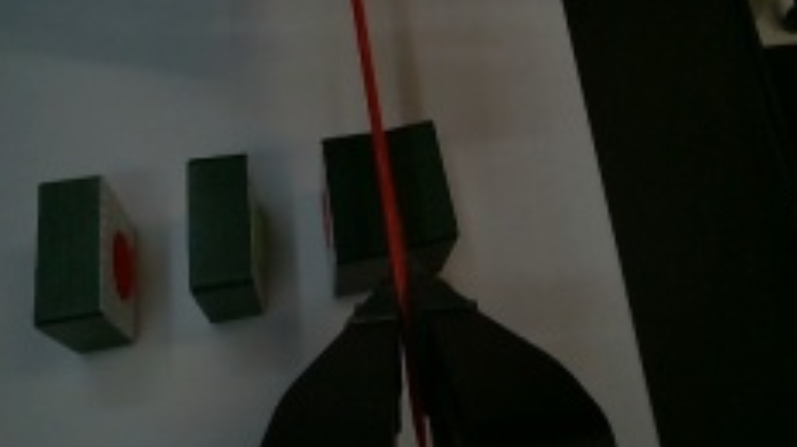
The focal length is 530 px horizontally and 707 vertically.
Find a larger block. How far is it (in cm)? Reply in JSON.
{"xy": [84, 266], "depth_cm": 16.1}
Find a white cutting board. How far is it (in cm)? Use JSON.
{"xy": [142, 15], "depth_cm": 23.1}
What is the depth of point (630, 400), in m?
0.201
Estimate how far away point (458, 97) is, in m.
0.235
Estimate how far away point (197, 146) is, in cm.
21.5
